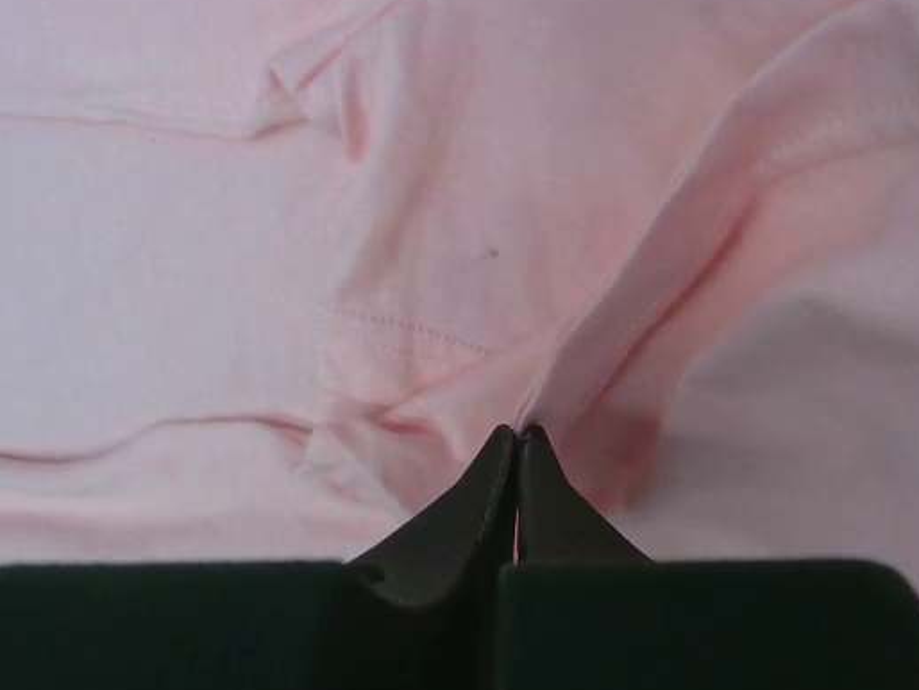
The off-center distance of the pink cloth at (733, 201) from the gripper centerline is 4 cm right.
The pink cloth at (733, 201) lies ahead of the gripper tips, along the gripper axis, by 3 cm.
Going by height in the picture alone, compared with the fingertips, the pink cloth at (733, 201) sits higher.
